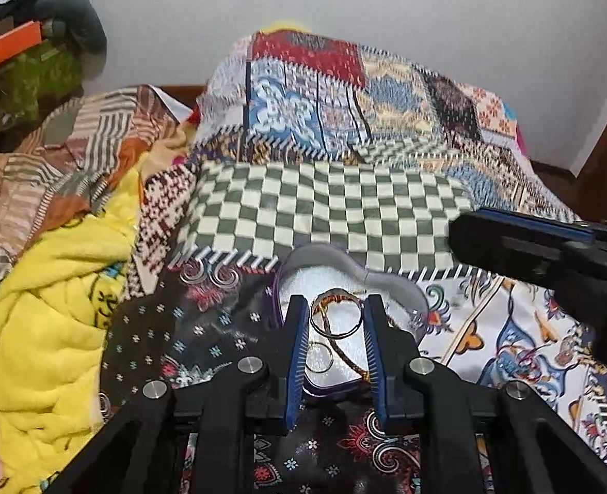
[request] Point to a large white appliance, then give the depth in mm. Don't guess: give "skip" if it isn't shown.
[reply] skip
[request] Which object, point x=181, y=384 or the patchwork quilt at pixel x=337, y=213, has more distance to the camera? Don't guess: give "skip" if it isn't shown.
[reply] patchwork quilt at pixel x=337, y=213
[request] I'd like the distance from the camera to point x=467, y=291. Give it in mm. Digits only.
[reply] 231
